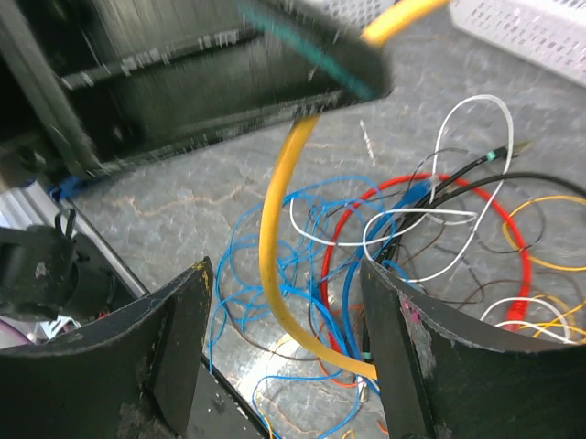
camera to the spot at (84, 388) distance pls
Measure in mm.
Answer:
57 mm
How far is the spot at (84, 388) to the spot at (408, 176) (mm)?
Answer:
389 mm
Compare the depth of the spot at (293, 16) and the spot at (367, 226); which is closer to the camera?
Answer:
the spot at (293, 16)
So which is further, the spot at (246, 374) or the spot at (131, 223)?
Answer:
the spot at (131, 223)
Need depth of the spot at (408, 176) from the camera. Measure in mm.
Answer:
401 mm
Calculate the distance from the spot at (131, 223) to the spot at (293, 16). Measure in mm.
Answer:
459 mm
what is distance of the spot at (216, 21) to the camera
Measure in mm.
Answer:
88 mm
